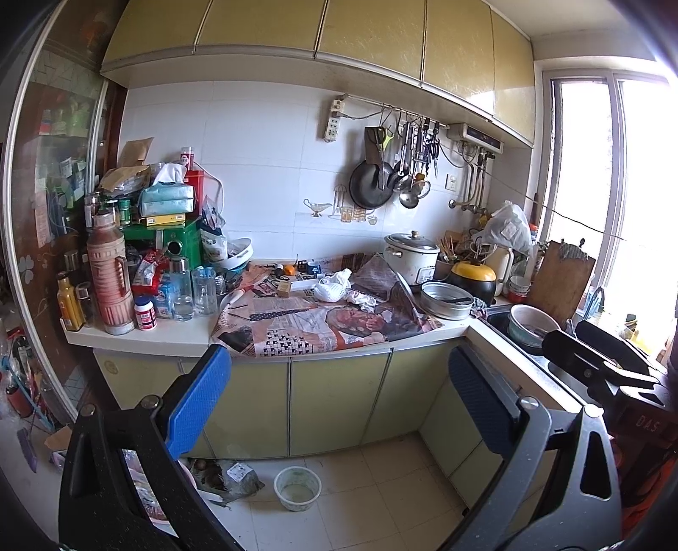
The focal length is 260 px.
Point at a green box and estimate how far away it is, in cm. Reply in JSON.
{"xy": [184, 240], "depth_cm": 70.9}
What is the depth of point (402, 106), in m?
0.988
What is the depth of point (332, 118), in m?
0.949
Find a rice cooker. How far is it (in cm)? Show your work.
Pixel: (410, 255)
Endpoints: (391, 234), (433, 275)
Size in pixels = √((433 − 391)² + (275 − 234)²) = 59 px
Actual size ≈ 25.2 cm
Distance = focal length × actual size ÷ size in pixels = 260 × 25.2 ÷ 59 = 111.1 cm
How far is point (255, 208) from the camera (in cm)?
103.8
